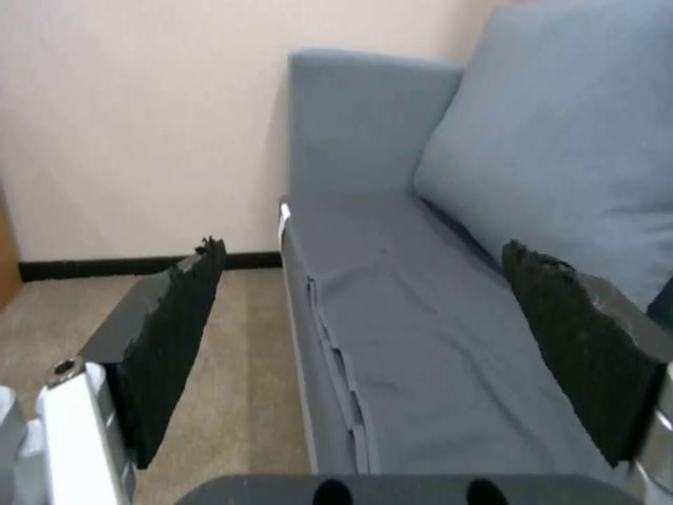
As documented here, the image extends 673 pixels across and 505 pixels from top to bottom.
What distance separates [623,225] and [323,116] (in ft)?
2.370

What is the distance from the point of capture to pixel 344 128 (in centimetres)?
100.3

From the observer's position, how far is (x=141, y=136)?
1022 mm

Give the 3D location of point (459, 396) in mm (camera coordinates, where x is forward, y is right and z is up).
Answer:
(426, 151, -134)

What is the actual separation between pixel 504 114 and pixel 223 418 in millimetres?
804

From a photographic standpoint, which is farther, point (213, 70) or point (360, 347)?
point (213, 70)

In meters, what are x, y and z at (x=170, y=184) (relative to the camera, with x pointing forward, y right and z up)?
(1.089, -0.539, 0.166)

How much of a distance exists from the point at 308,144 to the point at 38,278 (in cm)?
91.2

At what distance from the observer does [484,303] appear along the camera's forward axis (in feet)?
1.960

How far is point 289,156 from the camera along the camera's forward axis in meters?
1.037

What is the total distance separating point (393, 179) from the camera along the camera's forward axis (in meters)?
1.052

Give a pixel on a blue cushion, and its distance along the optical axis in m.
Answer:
(561,146), 0.609 m

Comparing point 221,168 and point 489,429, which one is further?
point 221,168

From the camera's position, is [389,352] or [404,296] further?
[404,296]

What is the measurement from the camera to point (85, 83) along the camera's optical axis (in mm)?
941

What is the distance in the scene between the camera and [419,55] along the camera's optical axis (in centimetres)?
113.9

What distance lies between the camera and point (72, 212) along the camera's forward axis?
1.044 meters

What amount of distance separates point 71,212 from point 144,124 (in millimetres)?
314
